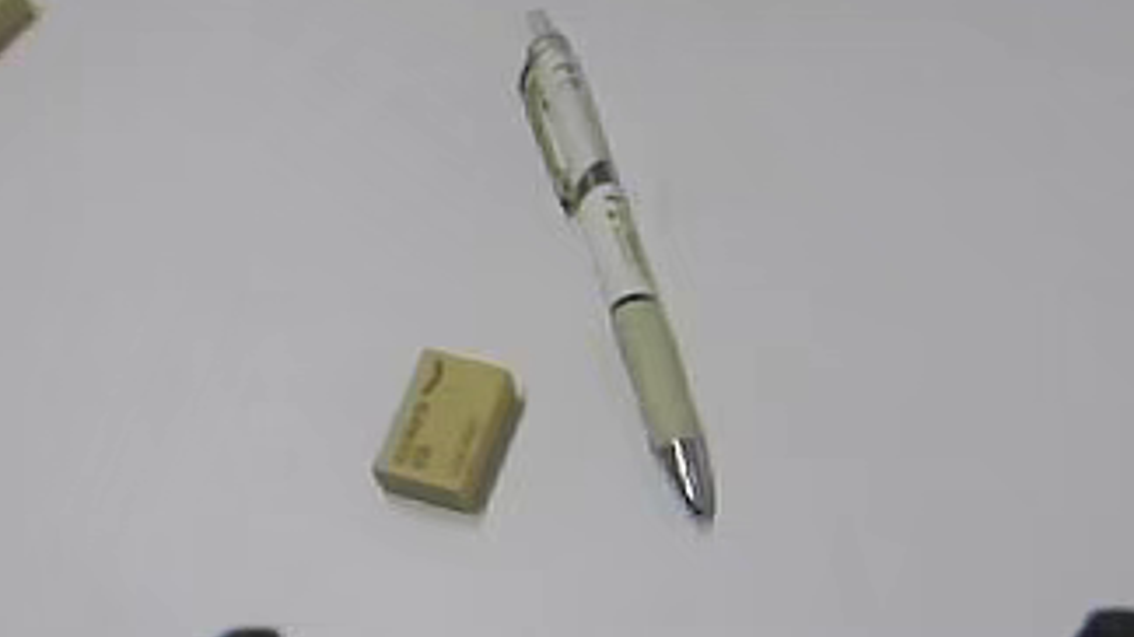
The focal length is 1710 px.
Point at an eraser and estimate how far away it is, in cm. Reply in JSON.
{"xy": [442, 449], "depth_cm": 36.9}
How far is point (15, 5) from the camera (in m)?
0.441
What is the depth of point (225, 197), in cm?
41.8
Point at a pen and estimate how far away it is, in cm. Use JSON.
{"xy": [568, 127], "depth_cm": 41.6}
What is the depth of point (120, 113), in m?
0.432
